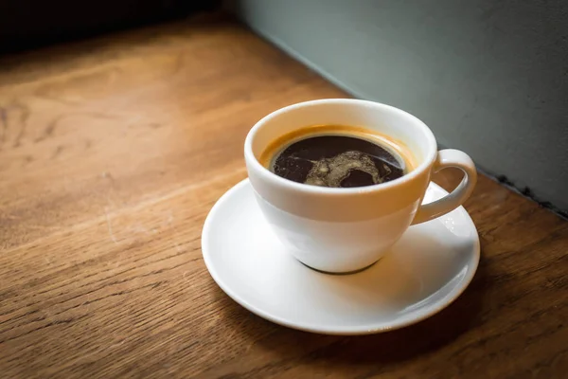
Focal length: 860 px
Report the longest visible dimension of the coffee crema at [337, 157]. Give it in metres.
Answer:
My estimate is 0.080 m.
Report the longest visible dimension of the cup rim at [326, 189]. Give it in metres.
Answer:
My estimate is 0.093 m.
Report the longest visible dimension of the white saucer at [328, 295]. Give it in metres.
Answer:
My estimate is 0.138 m.
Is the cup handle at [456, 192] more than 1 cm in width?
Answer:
Yep
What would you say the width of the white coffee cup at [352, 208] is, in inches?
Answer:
Roughly 3.3 in.
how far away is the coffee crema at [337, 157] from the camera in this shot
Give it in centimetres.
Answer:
Looks like 45.7 cm.
